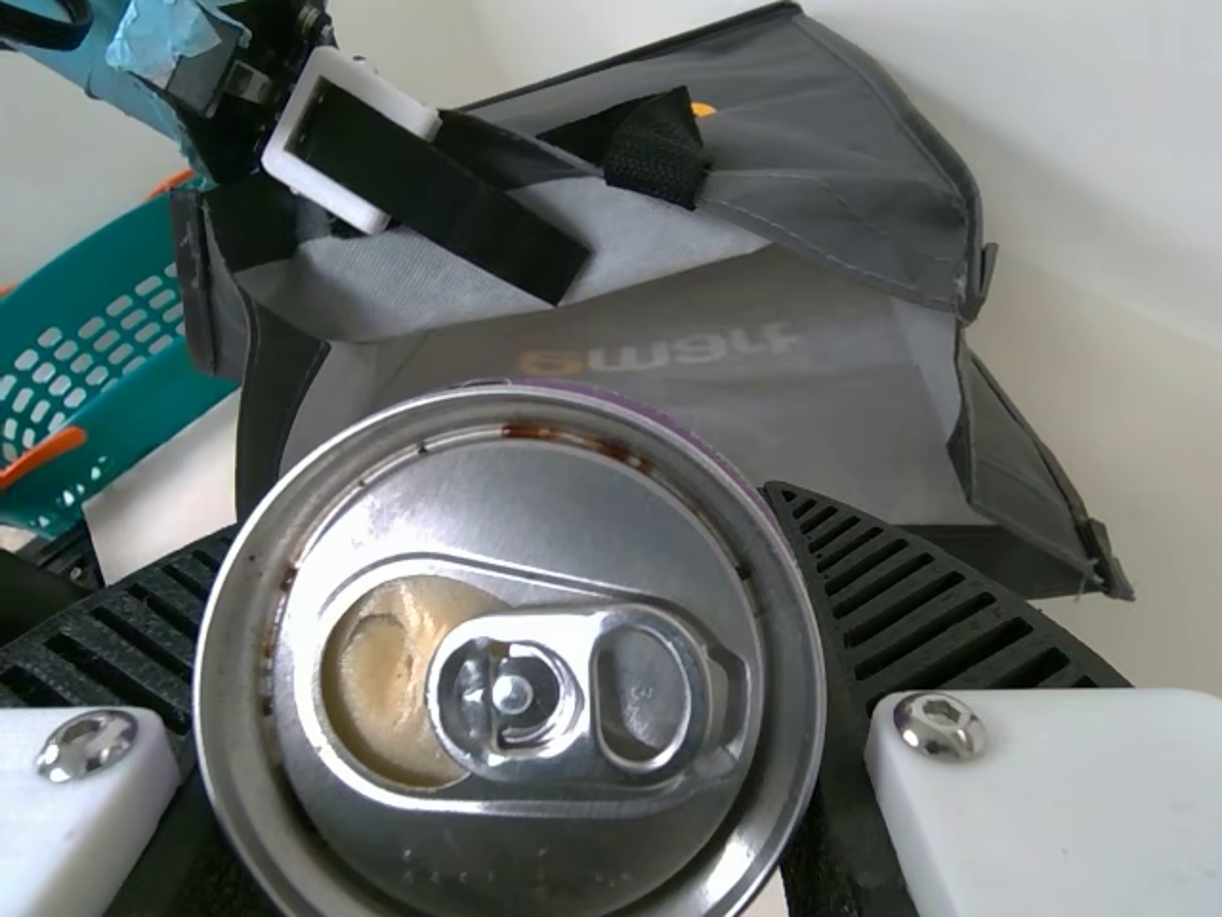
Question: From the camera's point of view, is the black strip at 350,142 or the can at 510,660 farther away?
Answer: The black strip.

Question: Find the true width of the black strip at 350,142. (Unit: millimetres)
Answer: Roughly 23 millimetres.

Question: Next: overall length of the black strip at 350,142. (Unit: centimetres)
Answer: Roughly 9.2 centimetres.

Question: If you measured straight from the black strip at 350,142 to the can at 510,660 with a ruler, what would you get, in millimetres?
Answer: Roughly 185 millimetres.

